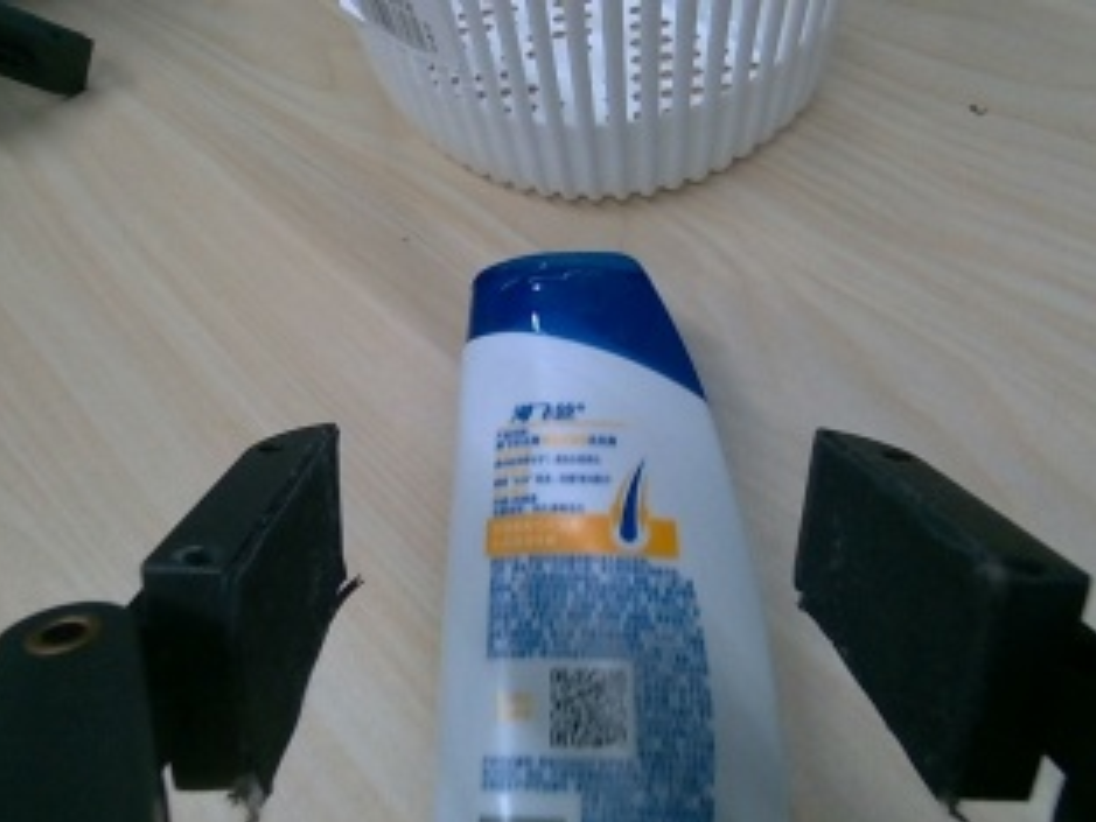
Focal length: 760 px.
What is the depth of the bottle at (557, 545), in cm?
14.5
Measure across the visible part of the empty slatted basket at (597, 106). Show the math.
Physical size ~ 12.0 cm
Edge pixels: (390, 99), (810, 99)
Size in the image = 810 - 390 = 420 px
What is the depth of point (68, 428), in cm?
21.5
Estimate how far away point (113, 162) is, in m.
0.266
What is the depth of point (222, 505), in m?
0.078
